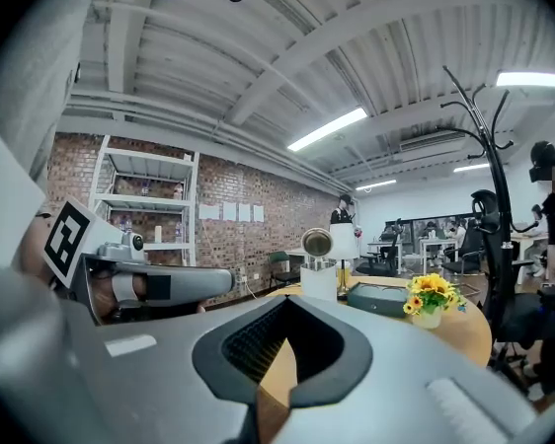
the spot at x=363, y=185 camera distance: 172.7 inches
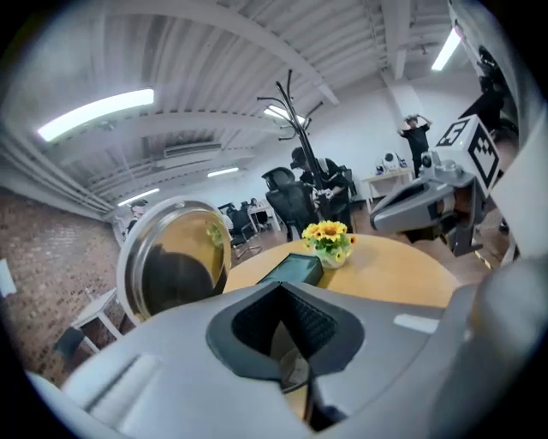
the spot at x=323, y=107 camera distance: 102.2 inches
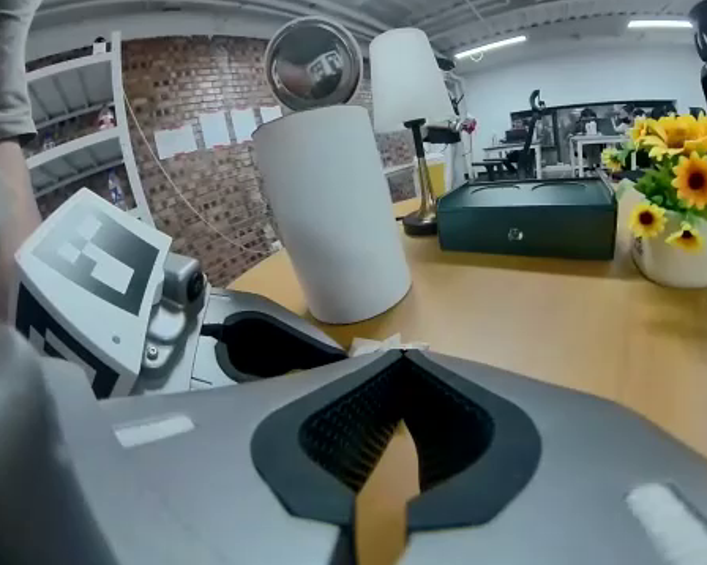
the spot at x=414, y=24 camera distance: 83.6 inches
